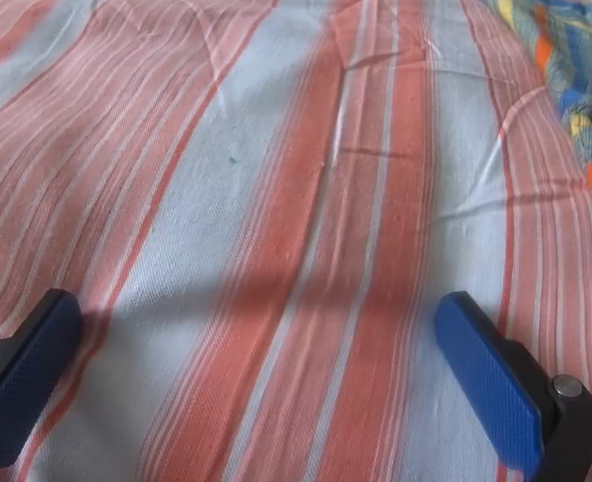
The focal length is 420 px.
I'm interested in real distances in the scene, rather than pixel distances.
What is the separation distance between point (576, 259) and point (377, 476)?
91mm

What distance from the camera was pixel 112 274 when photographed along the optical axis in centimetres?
10.1

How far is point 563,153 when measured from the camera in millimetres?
143

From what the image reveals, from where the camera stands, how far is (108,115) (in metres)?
0.132

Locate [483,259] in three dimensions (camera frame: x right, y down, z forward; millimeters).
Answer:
(54, 7, 113)

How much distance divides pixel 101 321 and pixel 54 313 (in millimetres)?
14

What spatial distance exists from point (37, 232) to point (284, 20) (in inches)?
5.67

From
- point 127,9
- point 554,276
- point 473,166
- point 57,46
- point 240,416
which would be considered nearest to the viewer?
point 240,416

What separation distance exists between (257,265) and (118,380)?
0.045 m

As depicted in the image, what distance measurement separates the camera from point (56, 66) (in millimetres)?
146

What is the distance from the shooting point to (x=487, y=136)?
0.471 feet

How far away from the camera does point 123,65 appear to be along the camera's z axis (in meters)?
0.149

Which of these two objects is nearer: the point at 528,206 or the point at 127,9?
the point at 528,206

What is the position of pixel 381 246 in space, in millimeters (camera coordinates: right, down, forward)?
(23, 2, 113)

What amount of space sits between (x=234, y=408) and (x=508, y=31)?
0.240m

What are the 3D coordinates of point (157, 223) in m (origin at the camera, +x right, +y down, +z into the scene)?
(-0.038, -0.004, 0.110)

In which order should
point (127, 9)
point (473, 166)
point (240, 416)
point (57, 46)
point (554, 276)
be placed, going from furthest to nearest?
1. point (127, 9)
2. point (57, 46)
3. point (473, 166)
4. point (554, 276)
5. point (240, 416)

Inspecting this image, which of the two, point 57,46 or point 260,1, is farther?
point 260,1

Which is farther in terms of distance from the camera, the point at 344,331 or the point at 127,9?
the point at 127,9

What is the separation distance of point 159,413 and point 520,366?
0.076 metres

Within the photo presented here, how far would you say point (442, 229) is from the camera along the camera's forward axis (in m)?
0.118

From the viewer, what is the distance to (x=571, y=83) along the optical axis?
0.527 ft

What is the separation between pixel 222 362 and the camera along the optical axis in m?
0.092
